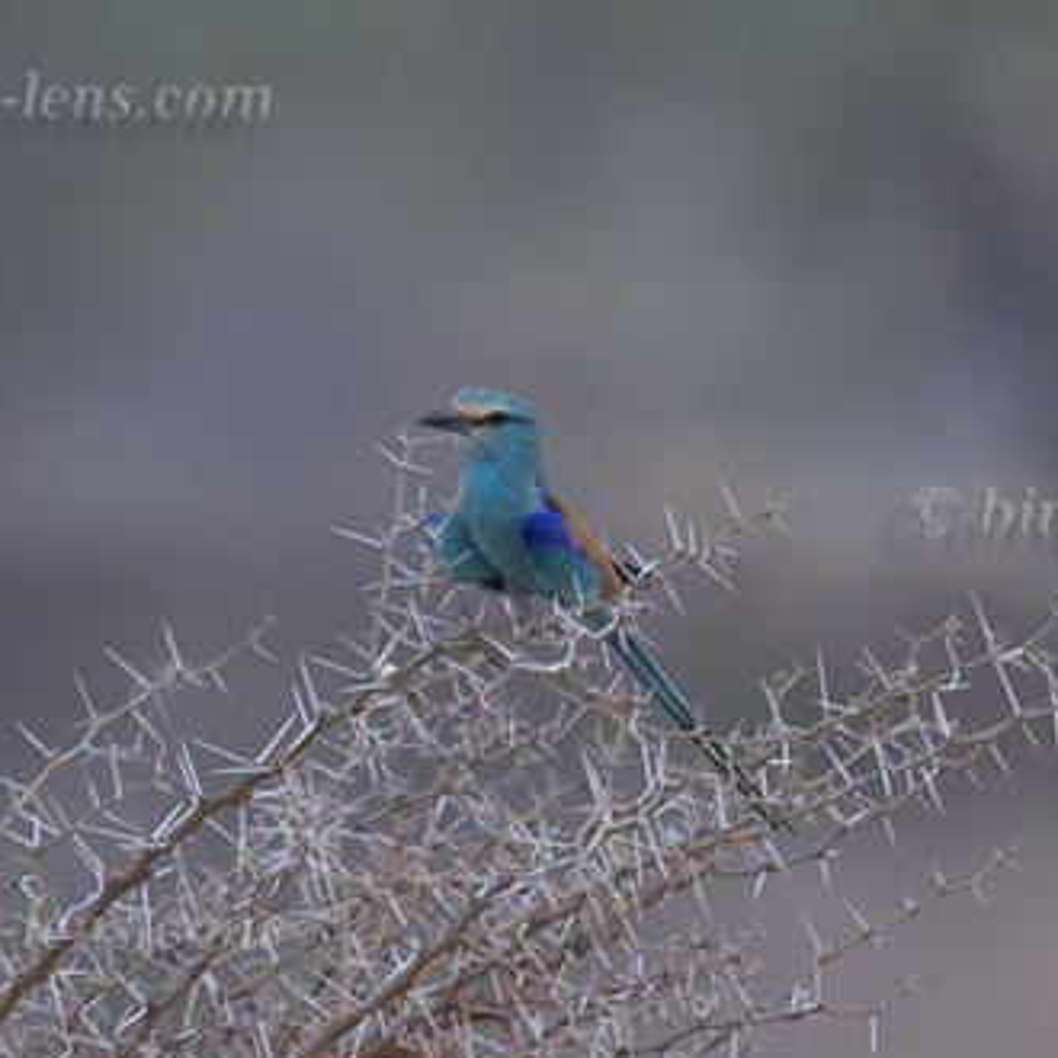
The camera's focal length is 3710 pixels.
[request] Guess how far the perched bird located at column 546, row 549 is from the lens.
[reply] It's roughly 2.00 m from the lens.
